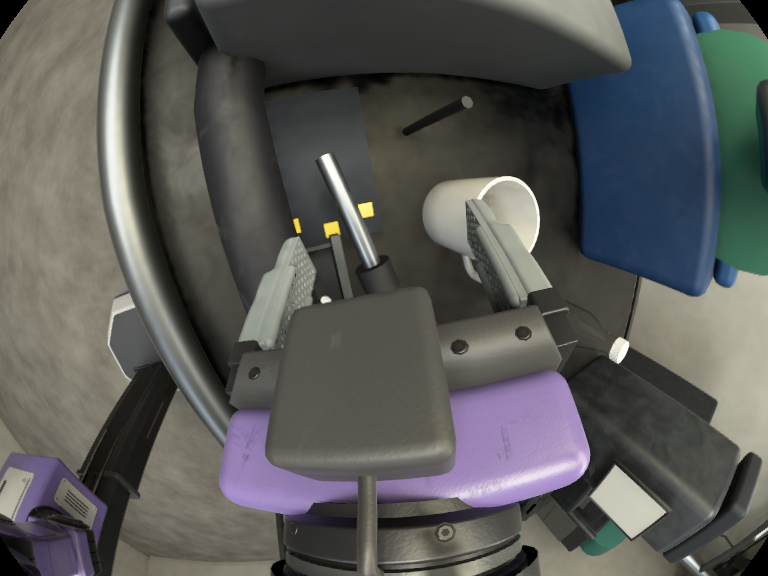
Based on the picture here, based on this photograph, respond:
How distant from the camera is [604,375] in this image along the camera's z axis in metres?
0.573

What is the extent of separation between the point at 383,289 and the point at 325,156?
131 mm

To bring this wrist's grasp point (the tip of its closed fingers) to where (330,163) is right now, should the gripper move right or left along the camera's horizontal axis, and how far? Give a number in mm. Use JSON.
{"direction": "left", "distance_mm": 46}

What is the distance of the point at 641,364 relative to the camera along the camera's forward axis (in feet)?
4.131

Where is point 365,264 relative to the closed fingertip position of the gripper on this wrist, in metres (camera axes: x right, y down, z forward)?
(-0.018, 0.007, 0.101)

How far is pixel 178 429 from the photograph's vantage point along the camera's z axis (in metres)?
1.200

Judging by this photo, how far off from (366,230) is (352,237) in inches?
0.55

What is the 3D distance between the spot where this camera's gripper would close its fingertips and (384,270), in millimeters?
97

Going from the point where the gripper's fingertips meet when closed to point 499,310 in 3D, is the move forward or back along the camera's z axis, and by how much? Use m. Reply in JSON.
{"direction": "back", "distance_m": 0.044}

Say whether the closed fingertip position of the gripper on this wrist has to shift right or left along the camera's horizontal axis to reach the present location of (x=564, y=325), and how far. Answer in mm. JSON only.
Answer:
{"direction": "right", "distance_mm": 57}

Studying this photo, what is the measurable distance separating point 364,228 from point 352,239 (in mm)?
15

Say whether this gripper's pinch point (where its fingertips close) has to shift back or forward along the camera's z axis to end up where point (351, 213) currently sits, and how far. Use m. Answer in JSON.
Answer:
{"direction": "forward", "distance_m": 0.075}

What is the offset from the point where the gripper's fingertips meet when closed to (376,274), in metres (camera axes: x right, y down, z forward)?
(-0.007, 0.017, 0.095)

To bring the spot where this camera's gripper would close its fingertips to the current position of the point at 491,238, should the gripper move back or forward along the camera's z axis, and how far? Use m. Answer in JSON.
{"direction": "back", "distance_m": 0.044}

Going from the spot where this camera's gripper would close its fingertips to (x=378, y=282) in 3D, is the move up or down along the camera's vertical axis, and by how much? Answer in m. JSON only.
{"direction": "down", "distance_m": 0.024}

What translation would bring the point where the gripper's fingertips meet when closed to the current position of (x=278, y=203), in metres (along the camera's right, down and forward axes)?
(-0.087, -0.040, 0.053)

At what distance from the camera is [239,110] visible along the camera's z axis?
6.76 inches

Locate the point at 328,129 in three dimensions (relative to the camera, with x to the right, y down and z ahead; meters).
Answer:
(-0.062, -0.178, 0.270)

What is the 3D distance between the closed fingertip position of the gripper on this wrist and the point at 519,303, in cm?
8.9

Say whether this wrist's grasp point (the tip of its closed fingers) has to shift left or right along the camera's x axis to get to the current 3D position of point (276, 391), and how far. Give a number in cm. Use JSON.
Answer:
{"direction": "left", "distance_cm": 2.0}
